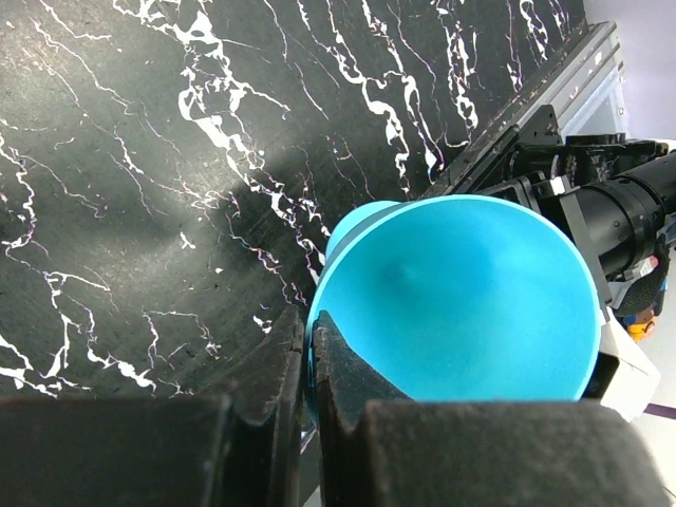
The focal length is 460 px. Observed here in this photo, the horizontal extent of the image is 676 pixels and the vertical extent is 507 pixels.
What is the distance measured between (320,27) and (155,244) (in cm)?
22.1

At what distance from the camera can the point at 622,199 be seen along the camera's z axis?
28.3cm

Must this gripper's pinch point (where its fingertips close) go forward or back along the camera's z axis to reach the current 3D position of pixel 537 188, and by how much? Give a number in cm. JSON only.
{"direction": "forward", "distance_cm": 12.2}

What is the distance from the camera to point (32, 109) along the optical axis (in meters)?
0.262

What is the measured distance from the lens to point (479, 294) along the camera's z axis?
170 mm

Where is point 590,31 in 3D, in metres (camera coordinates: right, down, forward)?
(0.350, -0.308, 0.648)

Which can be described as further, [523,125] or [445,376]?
[523,125]

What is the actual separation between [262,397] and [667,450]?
256.8cm

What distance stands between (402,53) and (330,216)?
171 millimetres

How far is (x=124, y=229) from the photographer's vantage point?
0.999ft

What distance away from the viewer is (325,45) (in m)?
0.382

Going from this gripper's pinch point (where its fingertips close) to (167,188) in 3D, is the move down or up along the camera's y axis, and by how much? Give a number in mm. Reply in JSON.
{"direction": "up", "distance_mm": 65}

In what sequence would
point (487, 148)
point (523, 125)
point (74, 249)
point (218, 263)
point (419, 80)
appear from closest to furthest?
point (74, 249)
point (218, 263)
point (419, 80)
point (487, 148)
point (523, 125)

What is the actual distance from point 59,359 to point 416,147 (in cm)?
36.2

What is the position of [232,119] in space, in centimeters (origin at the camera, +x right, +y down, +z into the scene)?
(-8.0, -10.1, 34.2)

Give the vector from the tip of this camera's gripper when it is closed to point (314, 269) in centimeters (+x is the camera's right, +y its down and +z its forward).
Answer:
(-1.2, -0.4, 26.2)

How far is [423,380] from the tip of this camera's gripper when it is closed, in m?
0.057

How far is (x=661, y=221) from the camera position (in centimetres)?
28.5

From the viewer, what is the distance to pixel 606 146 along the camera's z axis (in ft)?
1.477

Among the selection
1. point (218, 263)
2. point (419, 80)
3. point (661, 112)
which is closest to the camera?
point (218, 263)

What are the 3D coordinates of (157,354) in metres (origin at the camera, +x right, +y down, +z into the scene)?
(-0.134, 0.075, 0.333)

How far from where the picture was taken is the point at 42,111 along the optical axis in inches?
10.46

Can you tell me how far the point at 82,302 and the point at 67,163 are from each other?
3.60 inches

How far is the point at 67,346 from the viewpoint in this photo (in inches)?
11.55

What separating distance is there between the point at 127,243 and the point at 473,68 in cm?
39.9

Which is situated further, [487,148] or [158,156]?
[487,148]

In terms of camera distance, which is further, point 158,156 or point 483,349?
point 158,156
